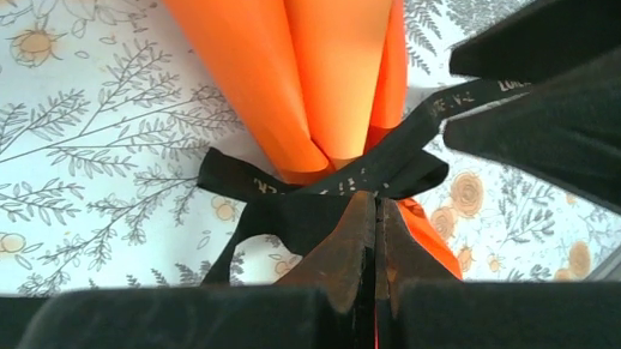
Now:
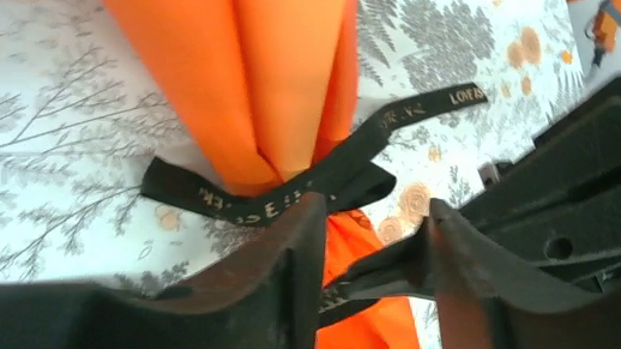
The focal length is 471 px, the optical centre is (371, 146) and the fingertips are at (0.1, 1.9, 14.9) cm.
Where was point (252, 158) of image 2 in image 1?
[306, 147]
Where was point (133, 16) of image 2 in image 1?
[188, 6]
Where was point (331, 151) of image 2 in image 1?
[383, 139]
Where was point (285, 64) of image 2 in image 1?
[336, 51]
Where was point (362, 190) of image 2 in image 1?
[415, 178]
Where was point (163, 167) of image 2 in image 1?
[218, 158]
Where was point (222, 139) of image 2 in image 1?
[275, 129]
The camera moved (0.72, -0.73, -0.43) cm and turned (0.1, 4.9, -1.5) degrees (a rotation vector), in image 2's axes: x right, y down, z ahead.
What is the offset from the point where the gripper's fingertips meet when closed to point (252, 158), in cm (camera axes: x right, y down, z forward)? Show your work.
Match in image 1: (306, 147)
Lens distortion: small
Without the rotation = (306, 147) rotated by (-0.1, -4.9, 1.5) degrees = (264, 146)
Disparity in x = 264 − 252 = 12 px
Pixels from centre = 264 − 371 = -107 px
Depth = (focal length × move right − pixels from centre × move ahead) / disparity = (471 × 0.72 − (-107) × (-0.43)) / 12 = (339.12 − 46.01) / 12 = 293.11 / 12 = 24.4 cm
Right of the camera = (x − centre x) × depth / focal length = (252 − 371) × 24.4 / 471 = -6.2 cm
Down from the camera = (y − centre y) × depth / focal length = (158 − 146) × 24.4 / 471 = 0.6 cm
From the fingertips = (right, down, depth) − fingertips = (-6.2, 0.6, 24.4) − (0.1, 1.9, 14.9) = (-6.3, -1.3, 9.5) cm
Between the fingers? no
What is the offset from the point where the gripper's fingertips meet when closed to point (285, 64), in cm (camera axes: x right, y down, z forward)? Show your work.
Match in image 1: (336, 51)
Lens distortion: small
Without the rotation = (336, 51) rotated by (-0.1, -4.9, 1.5) degrees = (298, 49)
Disparity in y = 49 − 64 = -15 px
Pixels from centre = 49 − 146 = -97 px
Depth = (focal length × move down − pixels from centre × move ahead) / disparity = (471 × (-0.73) − (-97) × (-0.43)) / (-15) = (-343.83 − 41.71) / (-15) = -385.54 / (-15) = 25.7 cm
Right of the camera = (x − centre x) × depth / focal length = (285 − 371) × 25.7 / 471 = -4.7 cm
Down from the camera = (y − centre y) × depth / focal length = (64 − 146) × 25.7 / 471 = -4.5 cm
From the fingertips = (right, down, depth) − fingertips = (-4.7, -4.5, 25.7) − (0.1, 1.9, 14.9) = (-4.8, -6.4, 10.8) cm
Between the fingers? no
